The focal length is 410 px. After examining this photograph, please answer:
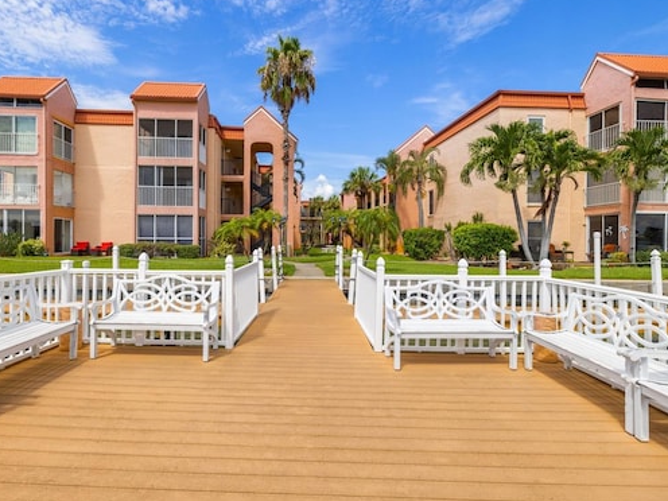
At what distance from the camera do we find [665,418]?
12.5 feet

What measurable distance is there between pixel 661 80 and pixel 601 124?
3.08 metres

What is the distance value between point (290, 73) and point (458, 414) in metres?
24.3

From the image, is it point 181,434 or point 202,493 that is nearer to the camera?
point 202,493

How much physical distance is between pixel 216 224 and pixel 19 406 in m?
24.3

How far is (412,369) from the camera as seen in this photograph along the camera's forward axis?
5.02m

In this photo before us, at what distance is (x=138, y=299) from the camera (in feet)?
18.7

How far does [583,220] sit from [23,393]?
25528 millimetres

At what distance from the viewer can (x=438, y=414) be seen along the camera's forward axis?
3.76 m

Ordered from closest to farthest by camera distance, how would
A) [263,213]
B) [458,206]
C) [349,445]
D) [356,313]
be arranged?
1. [349,445]
2. [356,313]
3. [263,213]
4. [458,206]

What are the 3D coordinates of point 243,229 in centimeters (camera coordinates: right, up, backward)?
(-399, 91, -1775)

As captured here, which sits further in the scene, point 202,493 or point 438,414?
point 438,414

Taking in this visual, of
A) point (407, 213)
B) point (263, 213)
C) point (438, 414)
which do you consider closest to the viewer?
point (438, 414)

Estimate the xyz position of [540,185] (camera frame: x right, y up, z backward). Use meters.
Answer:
(8.61, 2.75, -17.93)

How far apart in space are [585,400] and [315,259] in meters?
24.0

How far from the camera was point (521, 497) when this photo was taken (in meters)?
2.60

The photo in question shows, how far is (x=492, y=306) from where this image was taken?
17.8 feet

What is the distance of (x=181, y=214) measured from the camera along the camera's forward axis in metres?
23.6

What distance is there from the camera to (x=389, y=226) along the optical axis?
1588cm

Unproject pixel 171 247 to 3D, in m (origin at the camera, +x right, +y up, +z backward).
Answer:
(-9.16, 0.20, -22.70)

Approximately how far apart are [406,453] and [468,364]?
2.55 metres

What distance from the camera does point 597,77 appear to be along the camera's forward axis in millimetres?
22770
